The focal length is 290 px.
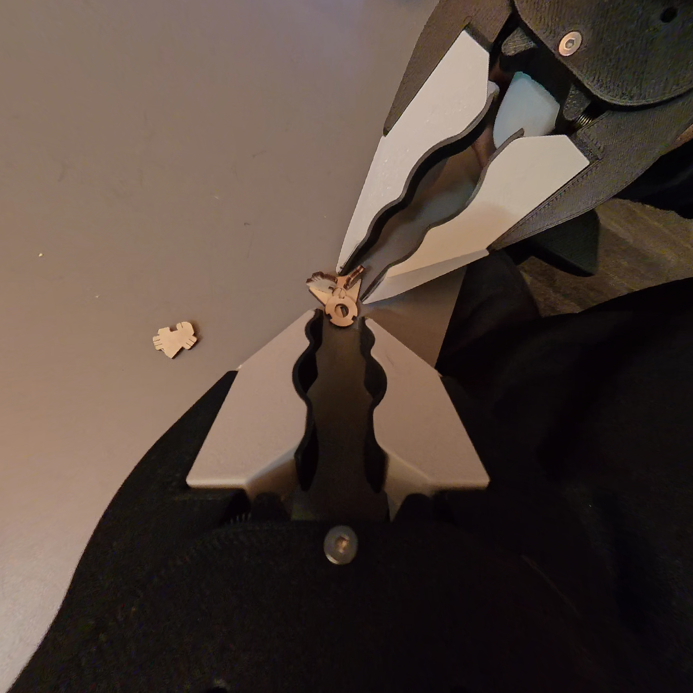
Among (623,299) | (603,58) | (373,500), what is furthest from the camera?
(623,299)

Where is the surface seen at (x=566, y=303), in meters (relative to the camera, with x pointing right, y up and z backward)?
(0.900, 0.177, -1.192)

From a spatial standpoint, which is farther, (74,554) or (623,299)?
(623,299)

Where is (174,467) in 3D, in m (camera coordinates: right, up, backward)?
(-0.039, -0.028, -0.067)

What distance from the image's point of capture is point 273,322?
14.7 centimetres

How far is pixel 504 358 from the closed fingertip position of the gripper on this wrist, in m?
0.109

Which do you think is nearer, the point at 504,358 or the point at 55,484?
the point at 55,484

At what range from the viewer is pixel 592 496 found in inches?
4.91

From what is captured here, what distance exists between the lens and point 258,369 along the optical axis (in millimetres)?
97

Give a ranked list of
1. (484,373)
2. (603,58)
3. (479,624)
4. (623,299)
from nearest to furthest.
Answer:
(479,624) < (603,58) < (484,373) < (623,299)

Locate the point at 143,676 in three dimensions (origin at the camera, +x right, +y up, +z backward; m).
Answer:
(-0.026, -0.042, -0.037)

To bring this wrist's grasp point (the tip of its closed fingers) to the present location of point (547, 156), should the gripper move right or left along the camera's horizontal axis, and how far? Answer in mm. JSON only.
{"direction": "right", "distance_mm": 72}

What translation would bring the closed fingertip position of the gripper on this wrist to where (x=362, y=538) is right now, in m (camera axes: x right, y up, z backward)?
(0.003, -0.048, 0.101)

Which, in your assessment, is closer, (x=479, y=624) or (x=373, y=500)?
(x=479, y=624)

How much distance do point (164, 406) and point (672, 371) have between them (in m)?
0.231

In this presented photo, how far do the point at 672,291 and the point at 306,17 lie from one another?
30.9cm

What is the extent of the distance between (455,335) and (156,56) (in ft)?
0.822

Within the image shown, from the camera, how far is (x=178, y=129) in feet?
0.513

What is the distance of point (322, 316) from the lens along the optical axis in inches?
5.62

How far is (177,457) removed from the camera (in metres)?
0.069

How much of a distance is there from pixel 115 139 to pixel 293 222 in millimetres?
95

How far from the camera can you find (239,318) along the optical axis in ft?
0.468

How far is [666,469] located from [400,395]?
0.123 meters

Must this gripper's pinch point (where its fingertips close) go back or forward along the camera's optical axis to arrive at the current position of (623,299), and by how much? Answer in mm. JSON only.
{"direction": "forward", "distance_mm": 68}

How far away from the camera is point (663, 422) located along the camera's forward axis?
0.127m

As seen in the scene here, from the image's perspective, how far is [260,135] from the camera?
16.9 cm

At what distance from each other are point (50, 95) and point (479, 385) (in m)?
0.268
